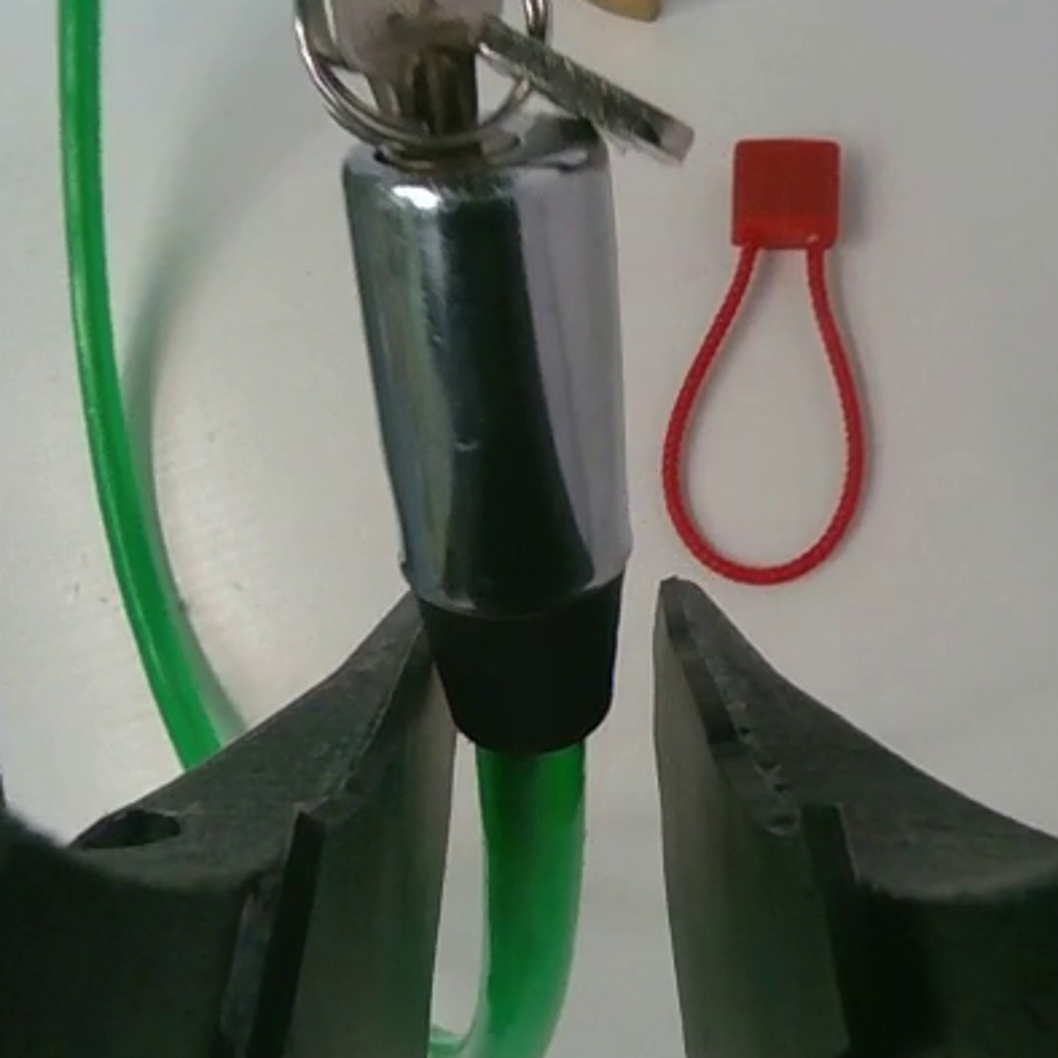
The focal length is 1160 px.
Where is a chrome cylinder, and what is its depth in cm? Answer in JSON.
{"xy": [479, 232], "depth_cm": 8.6}
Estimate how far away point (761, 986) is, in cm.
7.0
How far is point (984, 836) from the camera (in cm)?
7.4
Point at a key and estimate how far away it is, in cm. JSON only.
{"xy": [516, 57], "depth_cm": 8.7}
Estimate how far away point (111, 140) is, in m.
0.42
